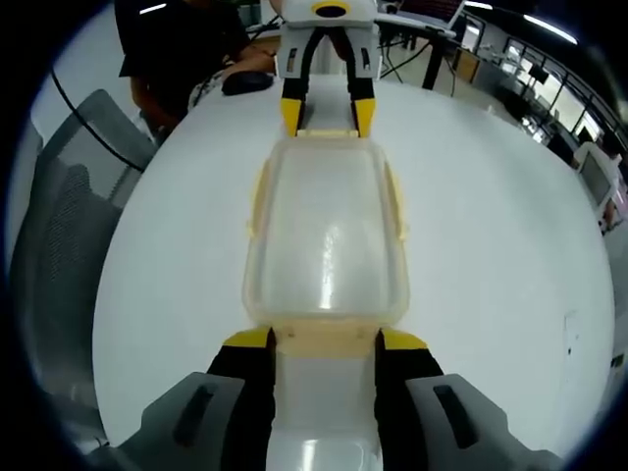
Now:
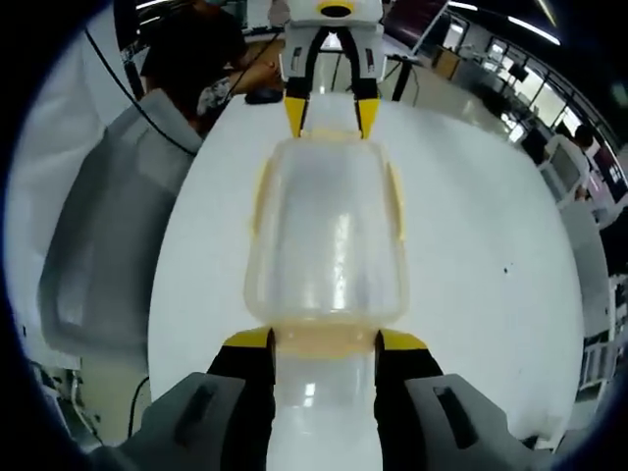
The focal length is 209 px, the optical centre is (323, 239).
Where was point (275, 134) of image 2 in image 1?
[248, 132]
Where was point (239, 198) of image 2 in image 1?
[171, 250]
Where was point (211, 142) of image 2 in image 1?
[166, 150]
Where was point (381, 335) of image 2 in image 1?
on the gripper
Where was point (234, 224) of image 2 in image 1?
[159, 298]
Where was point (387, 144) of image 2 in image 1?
[431, 147]
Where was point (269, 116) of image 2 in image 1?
[248, 106]
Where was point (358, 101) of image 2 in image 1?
moved
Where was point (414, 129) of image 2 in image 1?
[463, 126]
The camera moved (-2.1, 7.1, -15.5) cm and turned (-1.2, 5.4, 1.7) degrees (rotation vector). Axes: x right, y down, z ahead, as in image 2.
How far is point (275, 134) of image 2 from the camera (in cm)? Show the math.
Match in image 1: (248, 132)
Lens distortion: too large to triangulate
Depth ≈ 35.7 cm
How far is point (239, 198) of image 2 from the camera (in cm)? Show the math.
Match in image 1: (171, 250)
Lens distortion: too large to triangulate
Depth ≈ 28.8 cm
